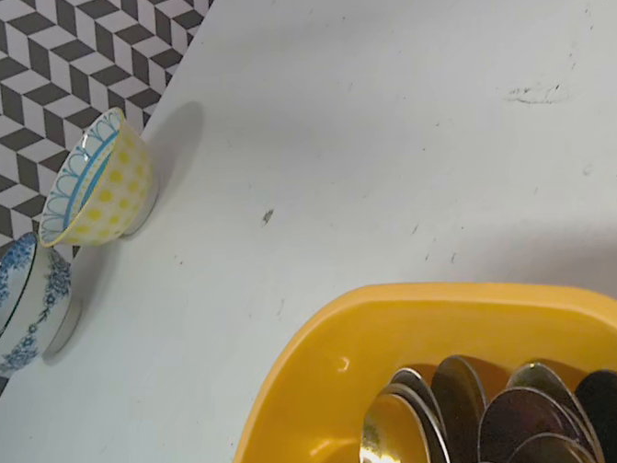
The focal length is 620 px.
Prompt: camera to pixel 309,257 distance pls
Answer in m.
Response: 0.338m

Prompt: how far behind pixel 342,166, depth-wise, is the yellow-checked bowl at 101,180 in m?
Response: 0.157m

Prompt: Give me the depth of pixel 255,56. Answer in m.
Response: 0.515m

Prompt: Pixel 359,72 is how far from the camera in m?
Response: 0.384m

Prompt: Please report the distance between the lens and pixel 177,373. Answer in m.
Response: 0.386m

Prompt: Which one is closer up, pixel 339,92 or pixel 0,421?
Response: pixel 339,92

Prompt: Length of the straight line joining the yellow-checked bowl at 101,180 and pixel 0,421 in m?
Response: 0.216m

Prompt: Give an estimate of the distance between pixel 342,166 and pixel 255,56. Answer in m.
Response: 0.199m

